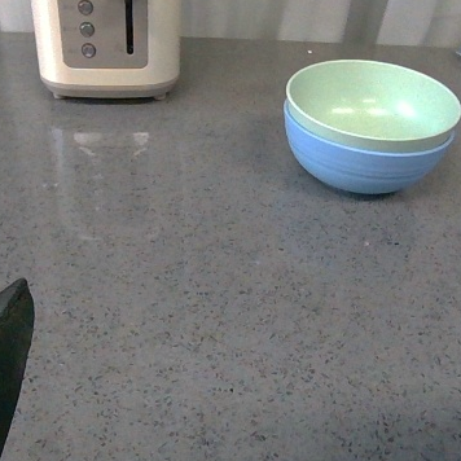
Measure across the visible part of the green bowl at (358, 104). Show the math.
Physical span ≈ 13.5 cm
Edge pixels: (287, 93), (458, 117)
Span in pixels = √((458 − 287)² + (117 − 93)²) = 173 px
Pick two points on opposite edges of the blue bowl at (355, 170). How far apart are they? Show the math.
Physical span ≈ 11.2 cm
Edge pixels: (288, 141), (433, 168)
Span in pixels = √((433 − 288)² + (168 − 141)²) = 147 px
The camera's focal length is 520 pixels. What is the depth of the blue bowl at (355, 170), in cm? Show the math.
Depth = focal length × physical span / span in pixels = 520 × 11.2 / 147 = 39.6 cm
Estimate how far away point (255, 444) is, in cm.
24.0
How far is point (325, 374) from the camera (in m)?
0.27
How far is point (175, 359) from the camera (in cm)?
27.9
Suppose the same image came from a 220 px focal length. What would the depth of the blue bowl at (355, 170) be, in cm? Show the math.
Depth = focal length × physical span / span in pixels = 220 × 11.2 / 147 = 16.8 cm
